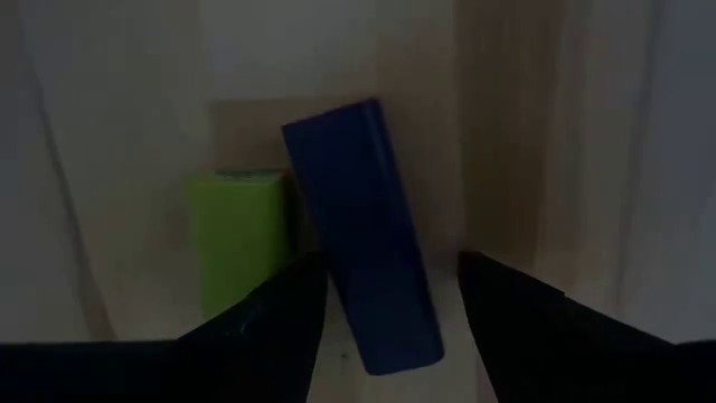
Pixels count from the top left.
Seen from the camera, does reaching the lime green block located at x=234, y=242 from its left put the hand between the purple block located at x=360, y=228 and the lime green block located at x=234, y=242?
no
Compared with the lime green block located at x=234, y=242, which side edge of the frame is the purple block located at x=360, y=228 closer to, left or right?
right
